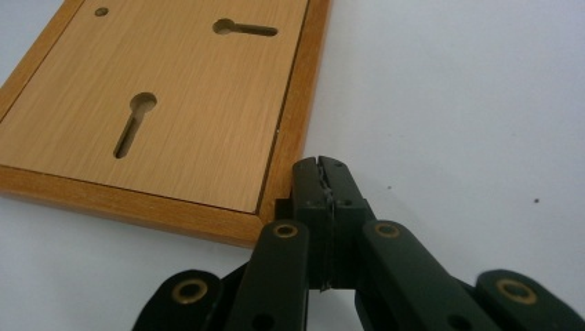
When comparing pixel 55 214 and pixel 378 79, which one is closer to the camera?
pixel 55 214

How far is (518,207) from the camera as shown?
0.382 feet

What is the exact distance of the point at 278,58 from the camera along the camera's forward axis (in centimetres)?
13.5

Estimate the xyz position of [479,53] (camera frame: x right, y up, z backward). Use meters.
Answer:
(0.093, 0.056, -0.147)

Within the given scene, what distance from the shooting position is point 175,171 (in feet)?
0.335

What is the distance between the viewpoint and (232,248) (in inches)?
3.74

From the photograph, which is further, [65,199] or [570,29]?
[570,29]

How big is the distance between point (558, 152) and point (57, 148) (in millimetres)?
199

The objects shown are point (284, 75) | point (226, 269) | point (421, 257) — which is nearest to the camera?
point (421, 257)

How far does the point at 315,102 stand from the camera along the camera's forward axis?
0.421 ft

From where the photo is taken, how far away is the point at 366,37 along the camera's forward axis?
15.2 centimetres

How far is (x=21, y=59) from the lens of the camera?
0.453ft

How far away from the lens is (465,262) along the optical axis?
10.8 centimetres

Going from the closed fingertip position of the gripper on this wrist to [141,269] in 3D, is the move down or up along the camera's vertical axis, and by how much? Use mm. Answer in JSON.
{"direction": "down", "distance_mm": 32}

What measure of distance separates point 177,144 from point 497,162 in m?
0.128

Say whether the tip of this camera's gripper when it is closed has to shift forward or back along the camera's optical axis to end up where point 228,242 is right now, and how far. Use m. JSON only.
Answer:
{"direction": "back", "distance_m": 0.018}

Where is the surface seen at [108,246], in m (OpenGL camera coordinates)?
(-0.070, -0.031, -0.114)

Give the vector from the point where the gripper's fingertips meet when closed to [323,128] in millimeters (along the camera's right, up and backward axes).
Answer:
(5, 22, -16)

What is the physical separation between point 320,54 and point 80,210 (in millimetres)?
114

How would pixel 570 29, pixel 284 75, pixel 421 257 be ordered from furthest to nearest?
pixel 570 29
pixel 284 75
pixel 421 257

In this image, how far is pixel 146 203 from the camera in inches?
3.81

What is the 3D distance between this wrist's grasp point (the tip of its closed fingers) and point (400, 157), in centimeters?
4.0

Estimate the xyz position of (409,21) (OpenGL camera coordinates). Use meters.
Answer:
(0.061, 0.075, -0.156)

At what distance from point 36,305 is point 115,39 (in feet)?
0.389

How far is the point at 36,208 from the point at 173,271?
0.053m

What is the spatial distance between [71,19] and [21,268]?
0.124 m

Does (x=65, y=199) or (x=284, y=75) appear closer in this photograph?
(x=65, y=199)
